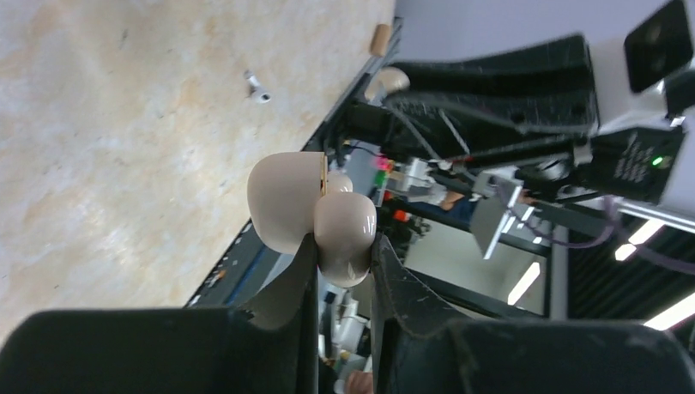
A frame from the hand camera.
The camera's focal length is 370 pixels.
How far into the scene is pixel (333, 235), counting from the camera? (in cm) 12.2 centimeters.
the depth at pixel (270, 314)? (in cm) 7.5 centimeters.
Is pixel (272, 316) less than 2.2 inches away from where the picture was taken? No.
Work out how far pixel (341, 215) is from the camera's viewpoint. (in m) 0.122 meters.
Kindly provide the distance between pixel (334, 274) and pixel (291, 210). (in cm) 2.7 centimeters.
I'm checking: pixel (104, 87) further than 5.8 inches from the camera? Yes.
